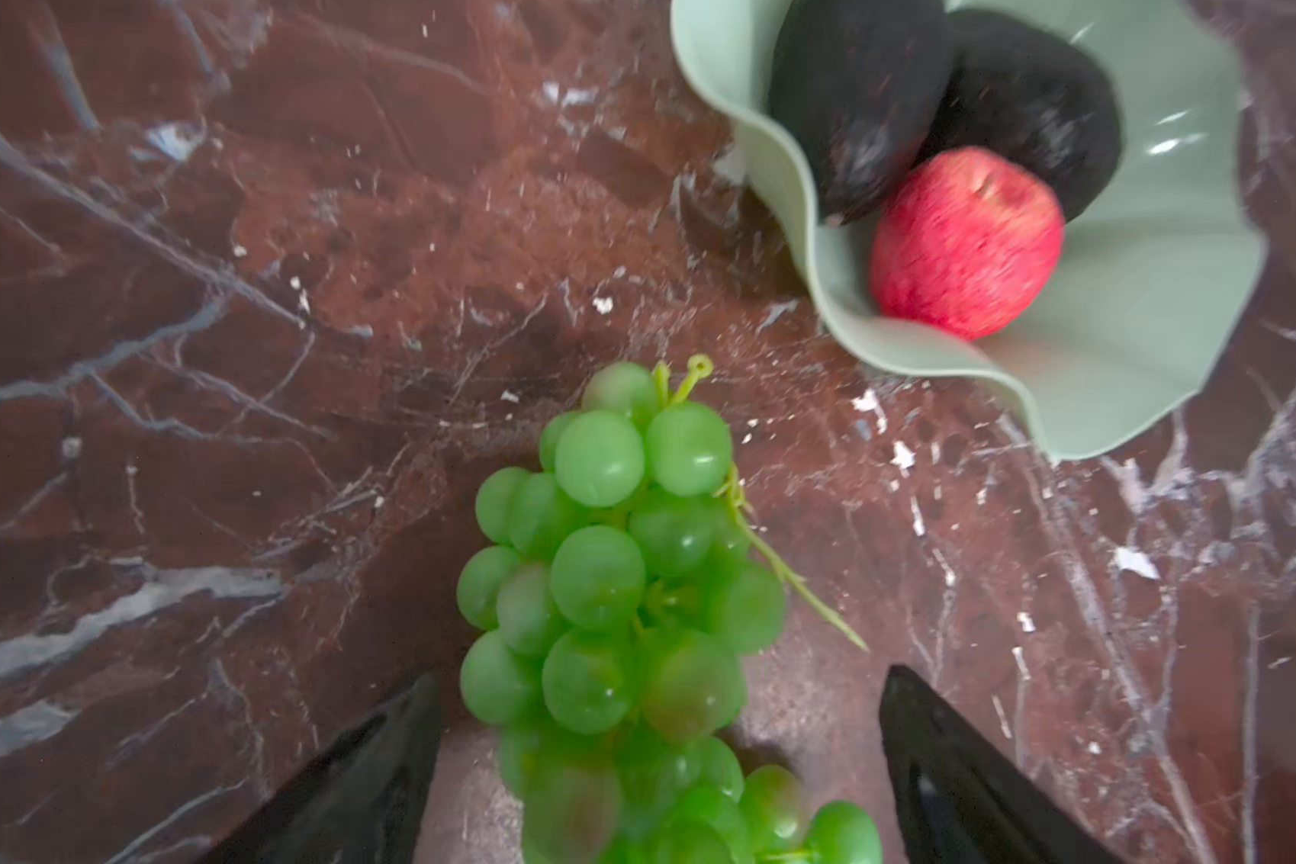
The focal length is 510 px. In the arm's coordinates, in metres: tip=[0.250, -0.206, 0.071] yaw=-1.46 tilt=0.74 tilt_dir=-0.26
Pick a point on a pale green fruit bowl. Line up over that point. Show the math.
Pale green fruit bowl: pixel (1116, 328)
Spot straight below the gripper: (651, 699)
Offset right in the image ≈ 0.186 m
Offset up in the image ≈ 0.095 m
Image right, in the arm's axes = (cos(yaw), sin(yaw)) = (cos(-1.46), sin(-1.46)) = (0.111, -0.994)
Image up, in the arm's axes = (-sin(yaw), cos(yaw)) = (0.994, 0.111)
Move = offset right × image right + offset up × image up = 0.186 × (0.111, -0.994) + 0.095 × (0.994, 0.111) = (0.115, -0.174) m
New position = tip + move = (0.250, -0.206) + (0.115, -0.174) = (0.365, -0.380) m
Distance to move = √(0.115² + (-0.174)²) = 0.209 m
Already lined up (within 0.02 m)? 0.209 ≥ 0.02, so no
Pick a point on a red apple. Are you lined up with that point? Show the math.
Red apple: pixel (967, 240)
Spot straight below the gripper: (651, 699)
Offset right in the image ≈ 0.105 m
Offset up in the image ≈ 0.110 m
Image right, in the arm's axes = (cos(yaw), sin(yaw)) = (cos(-1.46), sin(-1.46)) = (0.111, -0.994)
Image up, in the arm's axes = (-sin(yaw), cos(yaw)) = (0.994, 0.111)
Move = offset right × image right + offset up × image up = 0.105 × (0.111, -0.994) + 0.110 × (0.994, 0.111) = (0.121, -0.092) m
New position = tip + move = (0.250, -0.206) + (0.121, -0.092) = (0.371, -0.298) m
Distance to move = √(0.121² + (-0.092)²) = 0.152 m
Lined up (within 0.02 m)? 0.152 ≥ 0.02, so no
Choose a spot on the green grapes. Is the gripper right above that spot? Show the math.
Green grapes: pixel (616, 568)
Spot straight below the gripper: (651, 699)
Offset right in the image ≈ -0.007 m
Offset up in the image ≈ 0.022 m
Image right, in the arm's axes = (cos(yaw), sin(yaw)) = (cos(-1.46), sin(-1.46)) = (0.111, -0.994)
Image up, in the arm's axes = (-sin(yaw), cos(yaw)) = (0.994, 0.111)
Move = offset right × image right + offset up × image up = -0.007 × (0.111, -0.994) + 0.022 × (0.994, 0.111) = (0.021, 0.009) m
New position = tip + move = (0.250, -0.206) + (0.021, 0.009) = (0.271, -0.197) m
Distance to move = √(0.021² + 0.009²) = 0.023 m
Lined up (within 0.02 m)? 0.023 ≥ 0.02, so no
